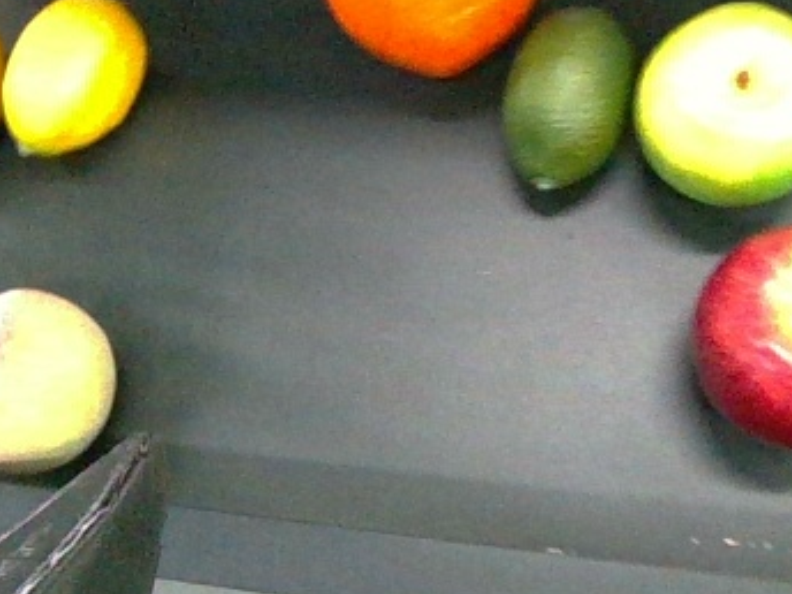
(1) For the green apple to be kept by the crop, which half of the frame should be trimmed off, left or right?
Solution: Left.
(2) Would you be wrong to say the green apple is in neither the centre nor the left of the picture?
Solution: No.
